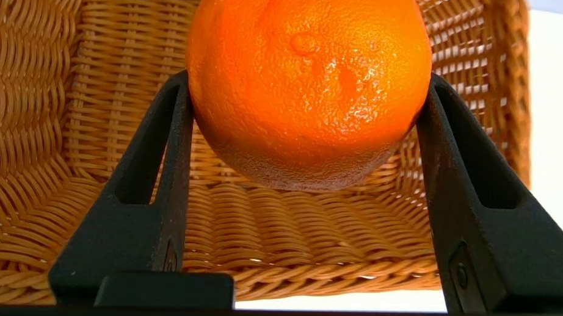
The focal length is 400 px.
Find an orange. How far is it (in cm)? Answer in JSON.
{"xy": [310, 49], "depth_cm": 9.5}
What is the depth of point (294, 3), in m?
0.098
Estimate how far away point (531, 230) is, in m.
0.075
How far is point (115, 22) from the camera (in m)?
0.249
